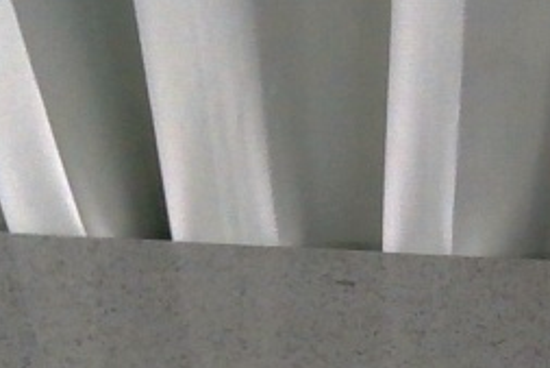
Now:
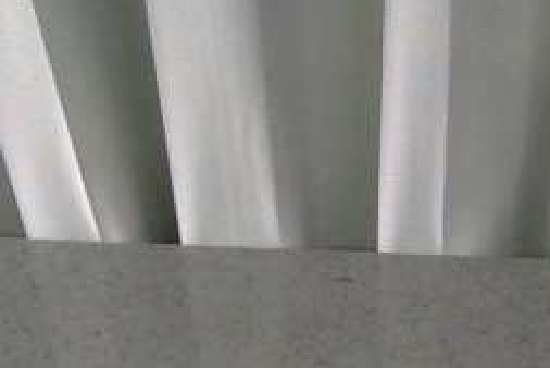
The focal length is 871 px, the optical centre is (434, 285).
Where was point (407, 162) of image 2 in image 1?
[415, 157]
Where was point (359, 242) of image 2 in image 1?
[363, 239]
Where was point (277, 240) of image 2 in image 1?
[274, 236]
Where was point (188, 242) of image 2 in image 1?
[178, 238]
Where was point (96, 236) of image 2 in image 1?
[81, 230]
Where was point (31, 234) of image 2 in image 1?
[12, 227]
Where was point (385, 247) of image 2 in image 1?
[391, 246]
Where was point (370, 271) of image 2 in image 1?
[374, 273]
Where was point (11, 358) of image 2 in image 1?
out of view
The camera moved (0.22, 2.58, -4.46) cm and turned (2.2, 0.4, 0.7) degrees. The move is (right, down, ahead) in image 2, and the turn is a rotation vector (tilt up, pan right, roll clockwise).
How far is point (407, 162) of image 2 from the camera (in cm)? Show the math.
Match in image 1: (415, 157)
Lens distortion: small
Without the rotation = (415, 157) rotated by (-2.2, -0.4, -0.7) degrees = (408, 191)
Shift in y = 191 - 162 = 29 px
Pixels from centre = 191 - 285 = -94 px
Depth = (focal length * move down - pixels from centre * move ahead) / shift = (871 * 2.58 - (-94) * (-4.46)) / 29 = (2247.18 - 419.24) / 29 = 1827.94 / 29 = 63.0 cm
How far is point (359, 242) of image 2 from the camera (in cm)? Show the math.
Match in image 1: (363, 239)
Lens distortion: small
Without the rotation = (363, 239) rotated by (-2.2, -0.4, -0.7) degrees = (357, 273)
Shift in y = 273 - 242 = 31 px
Pixels from centre = 273 - 285 = -12 px
Depth = (focal length * move down - pixels from centre * move ahead) / shift = (871 * 2.58 - (-12) * (-4.46)) / 31 = (2247.18 - 53.52) / 31 = 2193.66 / 31 = 70.8 cm
